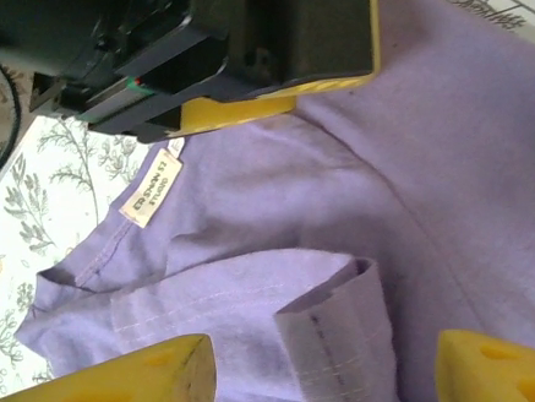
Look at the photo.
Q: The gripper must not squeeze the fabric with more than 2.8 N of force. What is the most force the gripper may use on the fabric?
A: 2.8 N
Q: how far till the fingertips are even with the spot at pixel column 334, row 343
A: 31 millimetres
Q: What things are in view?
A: Purple garment, fabric label, leaf-patterned surface, black device, yellow gripper parts
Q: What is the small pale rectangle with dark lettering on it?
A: It is a fabric label attached to the garment.
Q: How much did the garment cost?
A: I can't tell the garment's price from the photo.
